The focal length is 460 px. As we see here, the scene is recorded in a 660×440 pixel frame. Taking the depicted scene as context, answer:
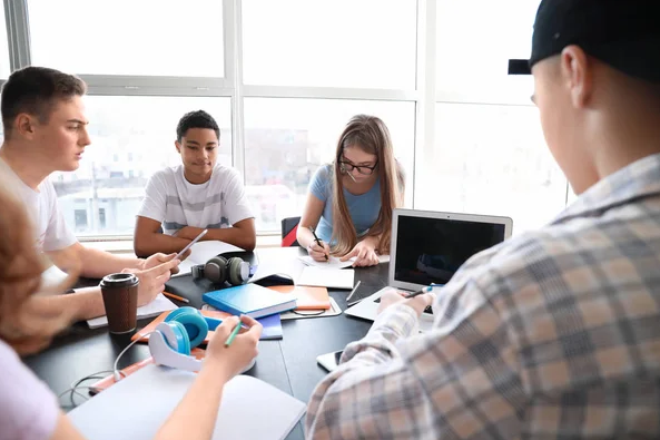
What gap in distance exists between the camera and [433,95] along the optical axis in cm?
344

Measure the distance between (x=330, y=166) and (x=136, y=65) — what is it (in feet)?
5.33

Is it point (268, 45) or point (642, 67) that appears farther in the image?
point (268, 45)

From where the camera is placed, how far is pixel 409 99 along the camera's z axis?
3.44 metres

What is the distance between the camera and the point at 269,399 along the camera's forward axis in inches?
34.1

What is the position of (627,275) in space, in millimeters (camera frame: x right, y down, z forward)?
(286, 53, 440)

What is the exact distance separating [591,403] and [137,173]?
313 cm

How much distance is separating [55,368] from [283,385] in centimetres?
50

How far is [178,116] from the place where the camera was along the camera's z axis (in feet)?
10.3

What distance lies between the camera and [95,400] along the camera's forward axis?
2.79 ft

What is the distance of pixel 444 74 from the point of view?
347 cm

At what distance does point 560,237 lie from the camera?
47cm

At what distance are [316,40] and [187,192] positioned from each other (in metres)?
1.52

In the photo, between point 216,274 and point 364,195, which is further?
point 364,195

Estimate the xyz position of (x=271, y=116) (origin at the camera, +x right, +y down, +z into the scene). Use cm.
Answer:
(-42, -74, 329)

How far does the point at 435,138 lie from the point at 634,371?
3249 mm

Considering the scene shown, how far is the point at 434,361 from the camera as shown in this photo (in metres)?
0.51

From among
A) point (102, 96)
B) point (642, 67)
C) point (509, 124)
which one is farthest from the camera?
point (509, 124)

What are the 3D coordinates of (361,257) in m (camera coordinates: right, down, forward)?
(0.12, 0.15, 1.82)

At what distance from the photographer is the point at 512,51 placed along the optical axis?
11.6ft

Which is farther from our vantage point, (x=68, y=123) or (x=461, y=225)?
(x=68, y=123)

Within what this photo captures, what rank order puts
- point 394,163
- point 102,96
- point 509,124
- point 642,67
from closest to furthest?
point 642,67
point 394,163
point 102,96
point 509,124

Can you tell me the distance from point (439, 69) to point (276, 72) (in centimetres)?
122
